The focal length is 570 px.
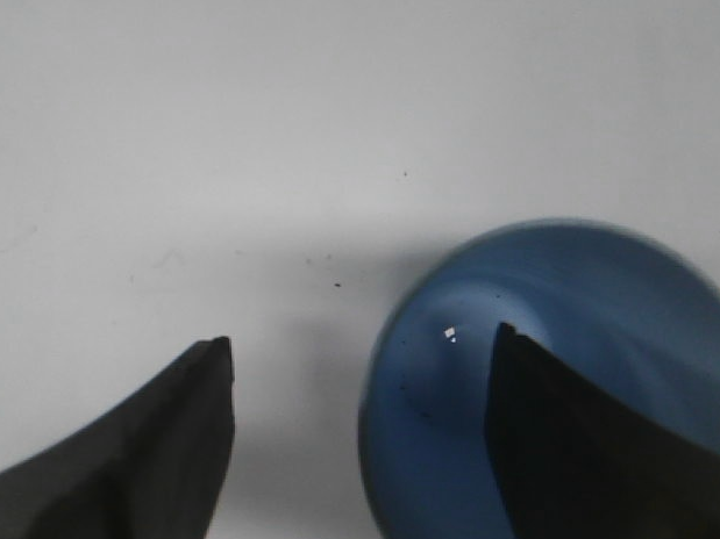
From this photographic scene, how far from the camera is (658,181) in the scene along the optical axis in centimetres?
18.8

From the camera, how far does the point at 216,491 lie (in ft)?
0.37

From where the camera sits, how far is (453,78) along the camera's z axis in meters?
0.19

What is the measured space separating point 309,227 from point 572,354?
0.311ft

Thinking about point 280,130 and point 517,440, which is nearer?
point 517,440

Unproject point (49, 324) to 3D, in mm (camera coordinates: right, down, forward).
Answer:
(-96, 17, 179)

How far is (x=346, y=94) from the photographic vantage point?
0.18m

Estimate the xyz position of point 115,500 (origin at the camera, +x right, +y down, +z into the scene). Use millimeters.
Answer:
(-30, 28, 72)

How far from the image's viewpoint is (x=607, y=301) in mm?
185

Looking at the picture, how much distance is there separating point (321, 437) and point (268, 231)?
0.222 ft

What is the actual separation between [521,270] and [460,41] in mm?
78

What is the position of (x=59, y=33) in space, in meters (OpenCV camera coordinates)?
(-0.096, -0.075, 0.180)

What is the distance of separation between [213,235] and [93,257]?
0.04 m

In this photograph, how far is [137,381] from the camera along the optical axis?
18.1 cm

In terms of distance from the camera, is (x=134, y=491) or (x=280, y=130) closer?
(x=134, y=491)

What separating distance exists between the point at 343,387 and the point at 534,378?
3.70 inches

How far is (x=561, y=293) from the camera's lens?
0.608 feet

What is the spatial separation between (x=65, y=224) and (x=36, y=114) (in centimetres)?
3.6

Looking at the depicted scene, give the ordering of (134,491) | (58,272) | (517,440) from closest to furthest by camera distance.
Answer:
(134,491) → (517,440) → (58,272)

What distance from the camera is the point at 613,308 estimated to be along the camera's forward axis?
18.5cm

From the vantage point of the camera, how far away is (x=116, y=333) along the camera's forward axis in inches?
7.11

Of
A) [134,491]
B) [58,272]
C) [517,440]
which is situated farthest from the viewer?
[58,272]

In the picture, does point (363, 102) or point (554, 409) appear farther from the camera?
point (363, 102)
